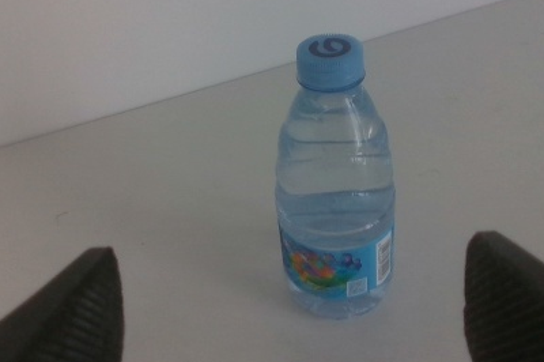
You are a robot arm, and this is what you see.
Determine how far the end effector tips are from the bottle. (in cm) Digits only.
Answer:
18.8
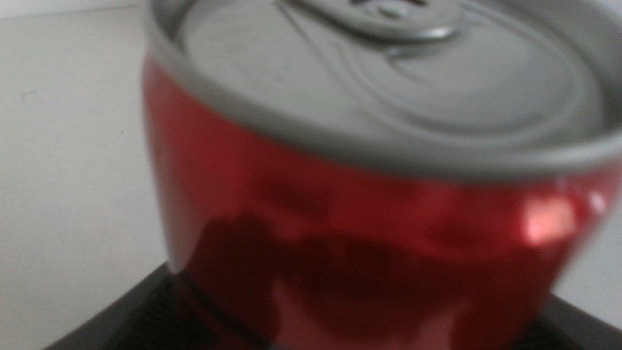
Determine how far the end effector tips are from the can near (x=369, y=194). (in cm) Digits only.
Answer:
17.7
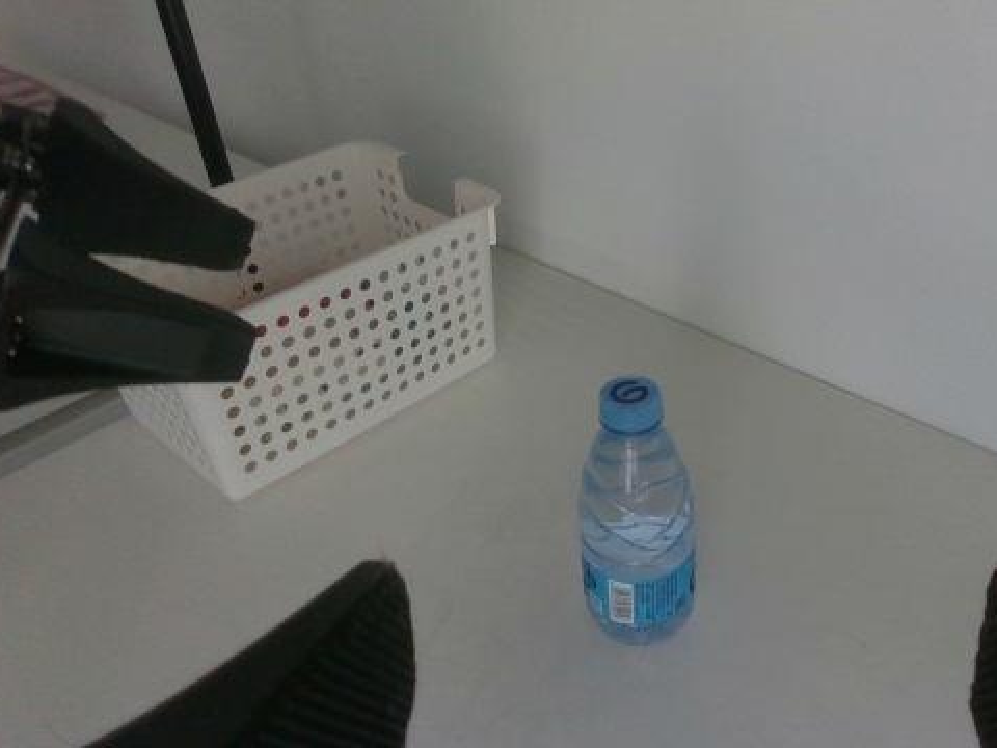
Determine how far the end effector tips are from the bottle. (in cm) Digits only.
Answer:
35.5
